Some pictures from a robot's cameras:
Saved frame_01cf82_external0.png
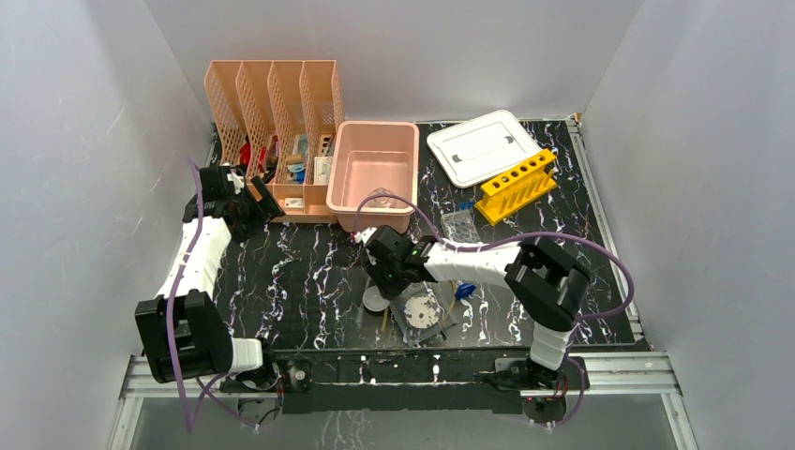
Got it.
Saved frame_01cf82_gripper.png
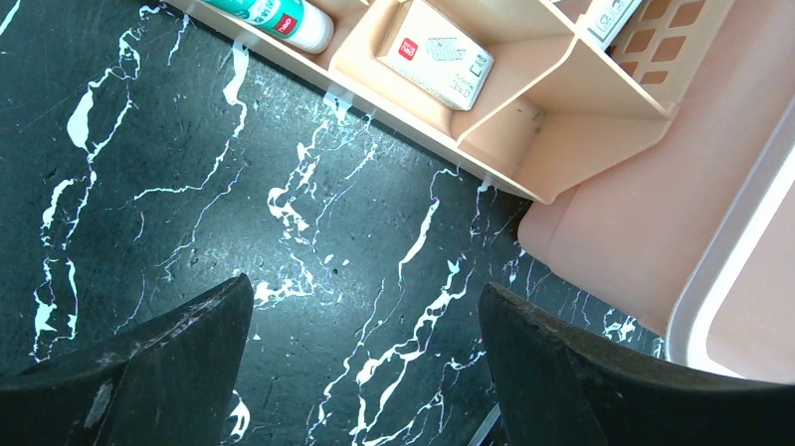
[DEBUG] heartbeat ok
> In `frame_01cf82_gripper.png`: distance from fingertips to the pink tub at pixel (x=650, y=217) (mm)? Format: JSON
{"answer_mm": 165}
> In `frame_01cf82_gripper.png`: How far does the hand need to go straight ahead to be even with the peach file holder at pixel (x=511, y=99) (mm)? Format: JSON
{"answer_mm": 100}
